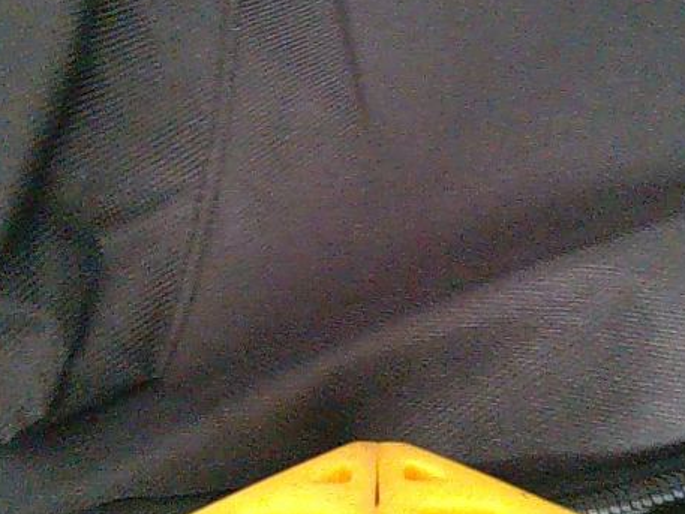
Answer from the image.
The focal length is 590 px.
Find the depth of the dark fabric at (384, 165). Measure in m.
0.167 metres.
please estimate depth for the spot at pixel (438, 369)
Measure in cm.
Approximately 15.7 centimetres.
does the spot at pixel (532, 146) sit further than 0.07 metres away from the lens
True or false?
True.
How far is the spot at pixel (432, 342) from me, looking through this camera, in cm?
I'd say 15.6 centimetres.
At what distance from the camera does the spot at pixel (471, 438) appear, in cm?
15.7 centimetres, roughly.
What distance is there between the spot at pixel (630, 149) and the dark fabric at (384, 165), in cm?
~6.9 centimetres
